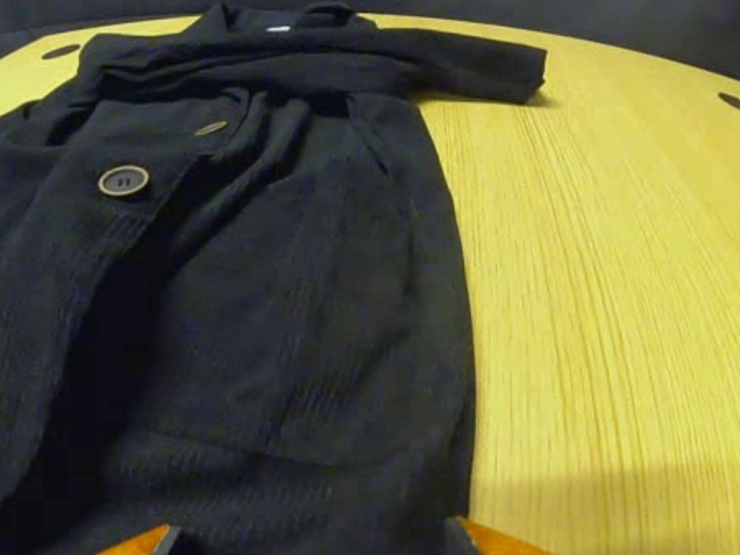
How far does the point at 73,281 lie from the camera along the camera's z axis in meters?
0.167

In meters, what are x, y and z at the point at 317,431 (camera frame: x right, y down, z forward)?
(-0.016, 0.055, 0.165)

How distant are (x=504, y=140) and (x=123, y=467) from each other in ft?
1.003

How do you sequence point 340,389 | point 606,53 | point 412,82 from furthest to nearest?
point 606,53 → point 412,82 → point 340,389

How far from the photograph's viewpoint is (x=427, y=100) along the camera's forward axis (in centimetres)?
38.3

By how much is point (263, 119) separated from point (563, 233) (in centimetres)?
19.3

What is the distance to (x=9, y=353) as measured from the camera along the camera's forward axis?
0.148 m

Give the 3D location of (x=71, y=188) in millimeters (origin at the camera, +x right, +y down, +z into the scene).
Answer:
(-128, -49, 209)

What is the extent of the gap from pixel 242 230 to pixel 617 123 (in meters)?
0.317

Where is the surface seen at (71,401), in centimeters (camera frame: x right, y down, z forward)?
(-9.4, 4.2, 14.7)

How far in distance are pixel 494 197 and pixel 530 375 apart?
127mm

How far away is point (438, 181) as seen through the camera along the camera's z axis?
28.3 cm

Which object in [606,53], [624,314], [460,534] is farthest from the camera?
[606,53]

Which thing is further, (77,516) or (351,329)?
(351,329)

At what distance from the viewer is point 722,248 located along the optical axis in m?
0.266

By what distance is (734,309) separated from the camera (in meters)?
0.227

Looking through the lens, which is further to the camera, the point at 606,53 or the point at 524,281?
the point at 606,53

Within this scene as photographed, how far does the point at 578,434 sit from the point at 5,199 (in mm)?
314

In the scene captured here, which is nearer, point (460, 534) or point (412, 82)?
point (460, 534)

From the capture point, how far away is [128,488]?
143 millimetres

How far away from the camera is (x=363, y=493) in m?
0.148

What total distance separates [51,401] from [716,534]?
0.228 m

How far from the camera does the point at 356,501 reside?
0.145 meters
